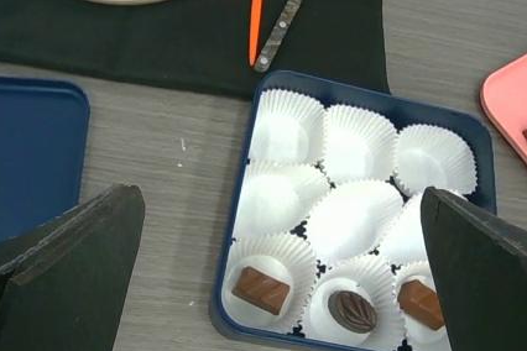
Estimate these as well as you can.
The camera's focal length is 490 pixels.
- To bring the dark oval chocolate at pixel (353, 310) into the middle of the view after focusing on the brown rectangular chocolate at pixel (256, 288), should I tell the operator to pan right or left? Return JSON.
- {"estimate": "right"}
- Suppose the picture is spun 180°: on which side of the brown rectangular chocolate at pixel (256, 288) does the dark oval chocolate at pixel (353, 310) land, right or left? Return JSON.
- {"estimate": "left"}
